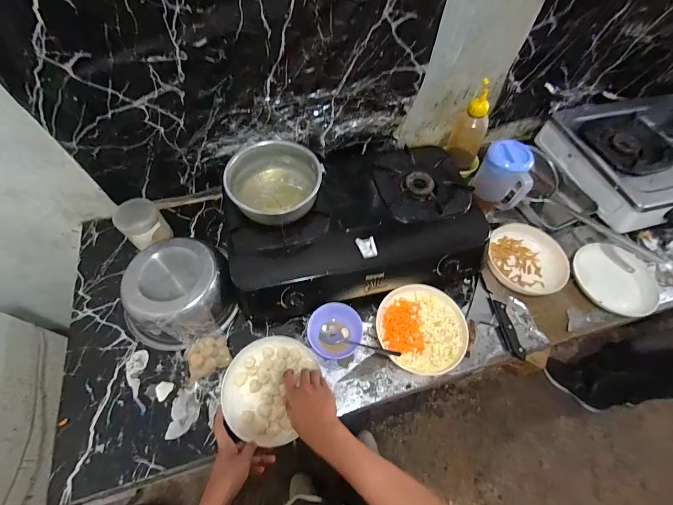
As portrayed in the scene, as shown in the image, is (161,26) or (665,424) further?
(665,424)

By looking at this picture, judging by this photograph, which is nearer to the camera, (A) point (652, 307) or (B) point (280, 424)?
(B) point (280, 424)

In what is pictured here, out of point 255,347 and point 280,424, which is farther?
point 255,347

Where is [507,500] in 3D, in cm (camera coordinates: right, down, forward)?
(68.5, 99.0, 125.5)

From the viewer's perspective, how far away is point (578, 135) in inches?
35.40

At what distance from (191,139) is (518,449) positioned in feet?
5.48

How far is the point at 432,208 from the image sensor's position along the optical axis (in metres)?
0.71

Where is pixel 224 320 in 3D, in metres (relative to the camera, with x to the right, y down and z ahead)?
(-0.245, 0.150, 0.688)

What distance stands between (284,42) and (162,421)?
74.8cm

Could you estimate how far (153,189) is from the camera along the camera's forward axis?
0.77m

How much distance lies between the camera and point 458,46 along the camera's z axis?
2.331ft

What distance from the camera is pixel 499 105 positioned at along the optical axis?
892 millimetres

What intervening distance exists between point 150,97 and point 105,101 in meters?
0.08

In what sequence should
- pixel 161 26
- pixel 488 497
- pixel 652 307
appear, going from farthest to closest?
pixel 488 497 > pixel 652 307 > pixel 161 26

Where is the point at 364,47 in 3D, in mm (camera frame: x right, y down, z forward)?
(57, -417, 636)

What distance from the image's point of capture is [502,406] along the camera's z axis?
141.2 centimetres

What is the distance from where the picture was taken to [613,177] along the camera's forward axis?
83.2 centimetres

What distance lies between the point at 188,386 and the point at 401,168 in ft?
2.27

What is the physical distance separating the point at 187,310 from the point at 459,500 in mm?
1304

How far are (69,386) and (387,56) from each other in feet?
3.07

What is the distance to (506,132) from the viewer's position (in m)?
1.00

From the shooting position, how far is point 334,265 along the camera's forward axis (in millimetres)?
791

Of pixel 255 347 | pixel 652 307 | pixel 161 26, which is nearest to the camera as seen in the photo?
pixel 161 26
